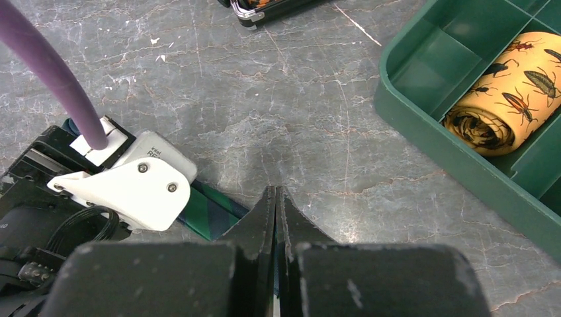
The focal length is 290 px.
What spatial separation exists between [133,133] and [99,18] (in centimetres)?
15.7

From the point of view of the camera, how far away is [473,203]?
10.33 inches

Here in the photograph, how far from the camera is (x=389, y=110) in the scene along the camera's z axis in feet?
0.80

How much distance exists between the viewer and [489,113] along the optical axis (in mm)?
201

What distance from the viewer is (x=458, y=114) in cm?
23.2

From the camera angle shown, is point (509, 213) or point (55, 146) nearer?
point (55, 146)

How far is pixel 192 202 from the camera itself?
0.29m

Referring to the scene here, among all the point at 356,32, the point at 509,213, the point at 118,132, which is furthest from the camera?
the point at 356,32

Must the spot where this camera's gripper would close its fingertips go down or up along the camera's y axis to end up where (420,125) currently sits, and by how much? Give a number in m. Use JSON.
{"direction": "up", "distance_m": 0.042}

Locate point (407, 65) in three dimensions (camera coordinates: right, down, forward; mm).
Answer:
(129, -94, 284)

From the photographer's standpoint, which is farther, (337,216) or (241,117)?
(241,117)

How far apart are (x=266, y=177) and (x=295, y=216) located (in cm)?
19.4

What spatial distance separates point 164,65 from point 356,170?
0.24 metres

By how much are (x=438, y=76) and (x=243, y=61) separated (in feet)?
0.66

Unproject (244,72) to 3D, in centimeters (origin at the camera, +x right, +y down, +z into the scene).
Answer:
(-3.8, -9.5, 31.2)

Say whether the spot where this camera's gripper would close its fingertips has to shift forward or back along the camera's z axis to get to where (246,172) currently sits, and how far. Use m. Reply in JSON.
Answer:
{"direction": "forward", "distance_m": 0.147}

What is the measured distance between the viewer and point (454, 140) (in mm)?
192

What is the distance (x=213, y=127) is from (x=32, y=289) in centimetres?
19.9

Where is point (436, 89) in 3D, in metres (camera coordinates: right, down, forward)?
(0.154, -0.068, 0.277)

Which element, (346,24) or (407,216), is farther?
(346,24)

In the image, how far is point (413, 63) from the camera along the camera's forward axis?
11.17 inches

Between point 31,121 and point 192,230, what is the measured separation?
249 mm

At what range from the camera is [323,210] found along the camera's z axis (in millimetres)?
281

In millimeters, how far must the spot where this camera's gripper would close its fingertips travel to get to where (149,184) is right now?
71

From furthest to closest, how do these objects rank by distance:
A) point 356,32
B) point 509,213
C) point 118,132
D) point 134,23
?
point 134,23, point 356,32, point 509,213, point 118,132

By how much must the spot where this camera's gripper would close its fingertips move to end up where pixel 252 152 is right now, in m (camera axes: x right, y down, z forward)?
(-0.026, -0.024, 0.149)

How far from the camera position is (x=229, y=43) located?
0.32m
